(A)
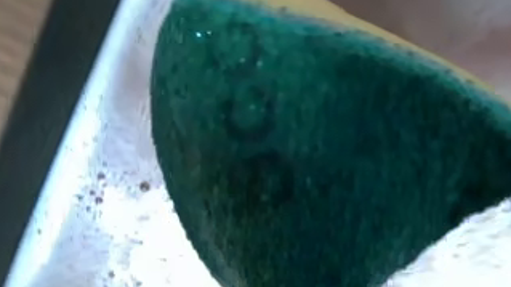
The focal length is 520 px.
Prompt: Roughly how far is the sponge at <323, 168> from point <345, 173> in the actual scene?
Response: 4 mm

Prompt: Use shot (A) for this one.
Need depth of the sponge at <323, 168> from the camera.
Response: 82 mm

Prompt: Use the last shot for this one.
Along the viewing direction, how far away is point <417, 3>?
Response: 176 mm

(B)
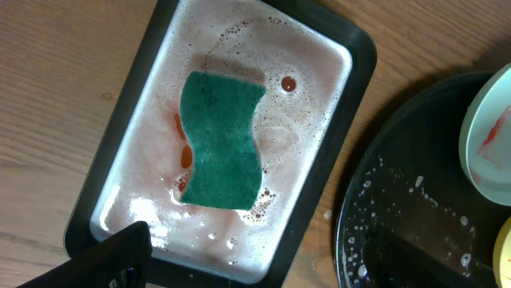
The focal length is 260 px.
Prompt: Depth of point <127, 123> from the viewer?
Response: 230 mm

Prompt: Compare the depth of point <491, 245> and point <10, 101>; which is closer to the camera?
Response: point <10, 101>

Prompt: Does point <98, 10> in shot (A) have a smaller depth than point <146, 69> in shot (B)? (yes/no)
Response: yes

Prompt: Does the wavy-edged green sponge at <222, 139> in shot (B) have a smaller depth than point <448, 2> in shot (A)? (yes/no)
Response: no

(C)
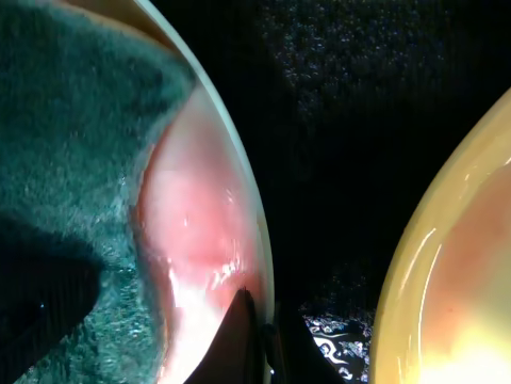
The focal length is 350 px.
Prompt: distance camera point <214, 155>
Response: 93 mm

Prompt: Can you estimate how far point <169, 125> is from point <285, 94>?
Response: 32 mm

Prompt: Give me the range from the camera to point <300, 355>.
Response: 61 mm

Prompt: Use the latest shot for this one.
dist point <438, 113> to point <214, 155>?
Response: 56 mm

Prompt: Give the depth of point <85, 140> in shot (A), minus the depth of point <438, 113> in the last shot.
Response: 116 mm

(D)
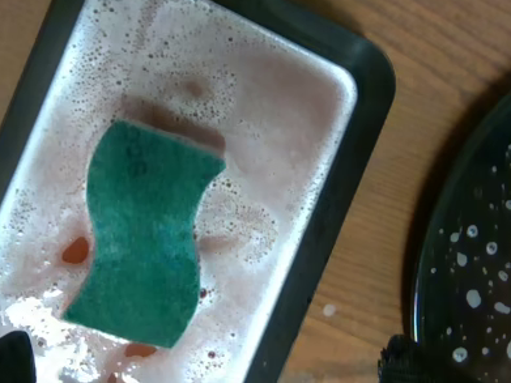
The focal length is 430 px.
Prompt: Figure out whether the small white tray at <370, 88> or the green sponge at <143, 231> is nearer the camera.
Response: the green sponge

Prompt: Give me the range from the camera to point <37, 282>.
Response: 233 mm

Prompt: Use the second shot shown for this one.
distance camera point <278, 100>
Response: 256 mm

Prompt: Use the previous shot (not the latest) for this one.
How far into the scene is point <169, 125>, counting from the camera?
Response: 93 mm

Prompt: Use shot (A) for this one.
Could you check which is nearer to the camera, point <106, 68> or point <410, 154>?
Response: point <410, 154>

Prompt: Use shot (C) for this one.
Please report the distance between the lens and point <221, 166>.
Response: 93 mm

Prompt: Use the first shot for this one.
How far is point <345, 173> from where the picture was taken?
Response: 82 mm

